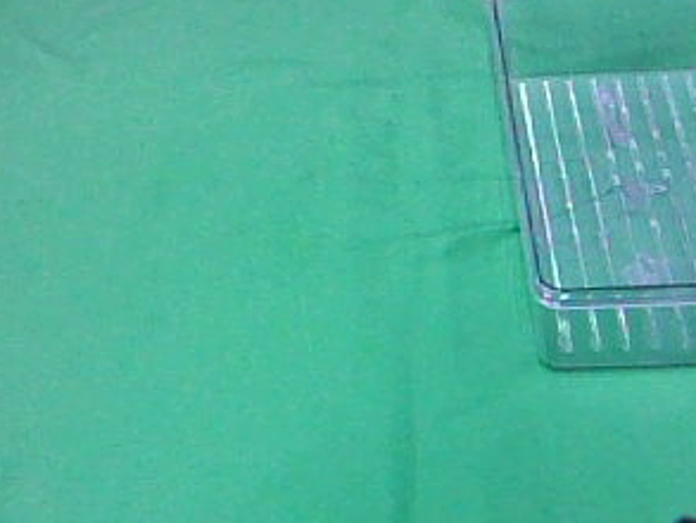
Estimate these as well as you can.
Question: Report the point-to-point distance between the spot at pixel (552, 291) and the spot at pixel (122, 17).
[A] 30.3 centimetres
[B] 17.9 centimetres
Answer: A

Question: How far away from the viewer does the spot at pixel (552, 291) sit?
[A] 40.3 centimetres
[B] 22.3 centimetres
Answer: A

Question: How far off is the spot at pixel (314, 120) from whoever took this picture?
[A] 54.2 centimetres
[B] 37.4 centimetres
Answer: A

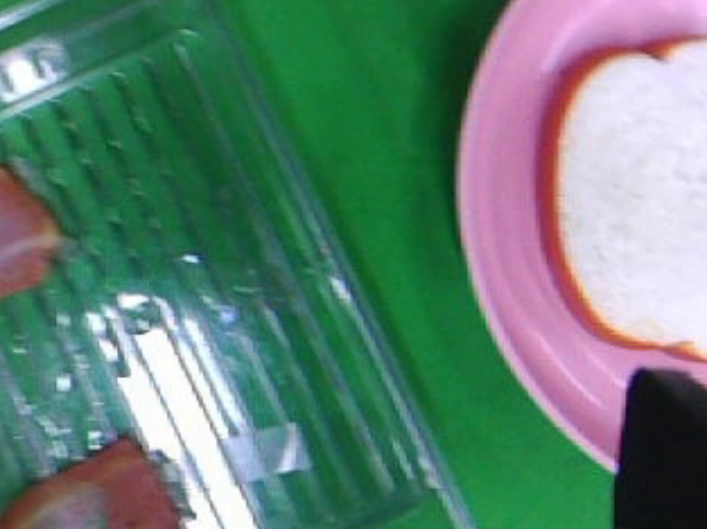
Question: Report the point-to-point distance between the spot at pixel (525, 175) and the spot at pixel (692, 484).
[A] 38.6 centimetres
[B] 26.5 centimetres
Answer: B

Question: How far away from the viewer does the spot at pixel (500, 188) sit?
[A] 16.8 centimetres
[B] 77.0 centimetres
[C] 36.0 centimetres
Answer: C

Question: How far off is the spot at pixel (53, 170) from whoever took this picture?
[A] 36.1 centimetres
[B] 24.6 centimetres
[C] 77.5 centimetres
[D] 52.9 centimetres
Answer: A

